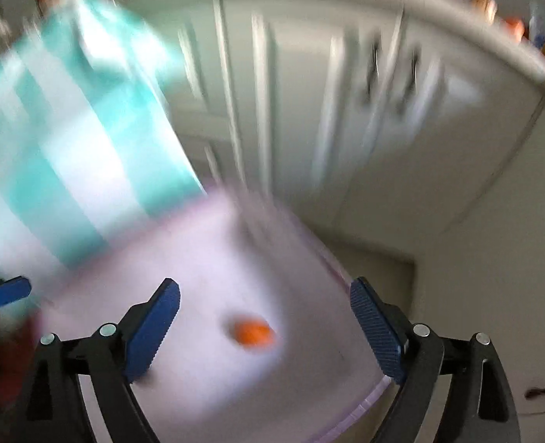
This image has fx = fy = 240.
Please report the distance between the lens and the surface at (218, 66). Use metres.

0.381

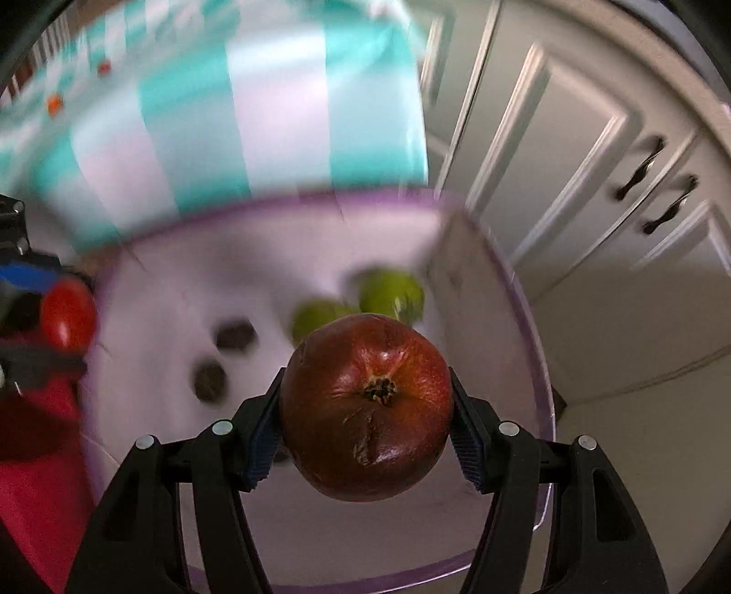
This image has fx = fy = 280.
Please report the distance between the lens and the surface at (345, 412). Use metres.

0.078

